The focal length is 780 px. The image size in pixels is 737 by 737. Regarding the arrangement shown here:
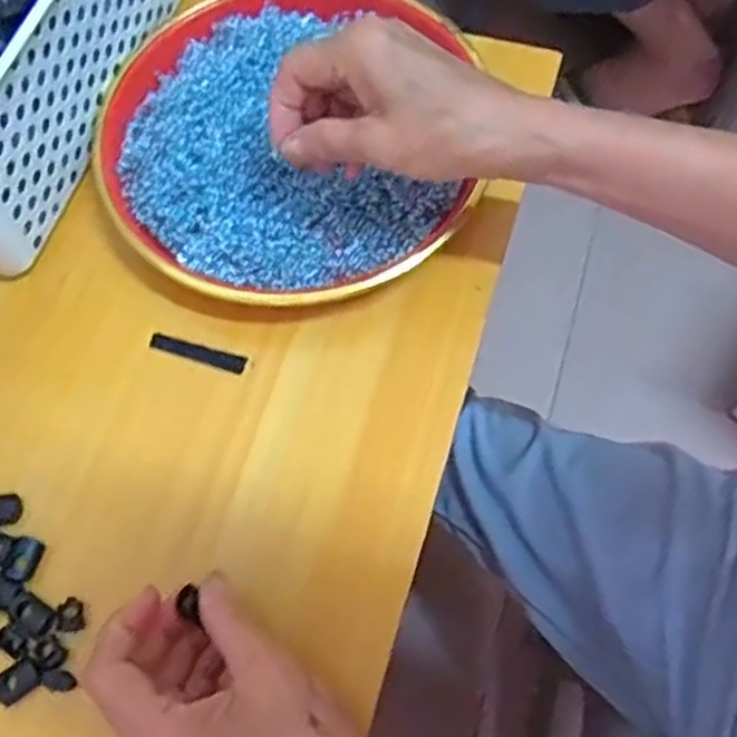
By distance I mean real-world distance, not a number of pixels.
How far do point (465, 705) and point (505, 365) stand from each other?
39.4 cm

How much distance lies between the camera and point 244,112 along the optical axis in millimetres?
434

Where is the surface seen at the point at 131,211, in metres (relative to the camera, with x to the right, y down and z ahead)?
(-0.128, -0.085, 0.419)

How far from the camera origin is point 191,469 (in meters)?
0.393

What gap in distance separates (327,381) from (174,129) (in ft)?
0.556

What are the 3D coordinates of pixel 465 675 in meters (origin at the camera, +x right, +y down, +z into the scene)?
(0.102, 0.324, 0.833)

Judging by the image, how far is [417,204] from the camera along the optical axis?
1.378 feet

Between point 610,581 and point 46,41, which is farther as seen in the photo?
point 610,581

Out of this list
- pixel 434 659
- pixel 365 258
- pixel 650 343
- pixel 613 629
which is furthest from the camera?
pixel 650 343

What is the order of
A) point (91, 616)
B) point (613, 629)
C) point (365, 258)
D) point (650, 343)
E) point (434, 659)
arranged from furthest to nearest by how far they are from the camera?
point (650, 343) → point (434, 659) → point (613, 629) → point (365, 258) → point (91, 616)

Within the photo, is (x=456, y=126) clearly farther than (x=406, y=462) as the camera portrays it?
No

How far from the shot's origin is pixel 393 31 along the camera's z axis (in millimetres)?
331

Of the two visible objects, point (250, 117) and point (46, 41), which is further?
point (250, 117)

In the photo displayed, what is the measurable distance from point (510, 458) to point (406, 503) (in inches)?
9.05

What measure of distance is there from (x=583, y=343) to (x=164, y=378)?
655 mm

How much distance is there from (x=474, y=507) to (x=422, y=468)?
9.12 inches

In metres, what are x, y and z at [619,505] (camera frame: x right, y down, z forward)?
(0.172, 0.094, 0.538)

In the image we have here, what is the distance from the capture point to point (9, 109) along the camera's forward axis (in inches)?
14.46

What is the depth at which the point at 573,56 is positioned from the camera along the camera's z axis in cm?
100.3

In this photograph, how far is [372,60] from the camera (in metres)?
0.332

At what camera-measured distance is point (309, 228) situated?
41.8 centimetres

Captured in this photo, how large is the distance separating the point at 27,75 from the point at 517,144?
0.772 ft

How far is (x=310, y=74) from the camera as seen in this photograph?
35.1 cm
